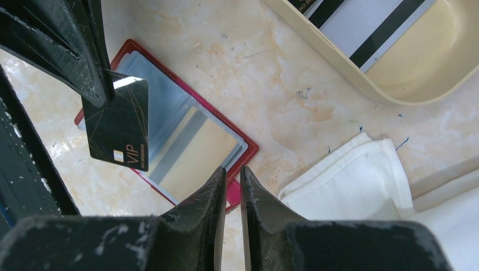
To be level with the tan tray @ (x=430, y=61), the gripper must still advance 10.0 centimetres.
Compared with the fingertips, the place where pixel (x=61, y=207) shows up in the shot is lower.
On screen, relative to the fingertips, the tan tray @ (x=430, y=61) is higher.
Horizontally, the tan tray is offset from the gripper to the right.
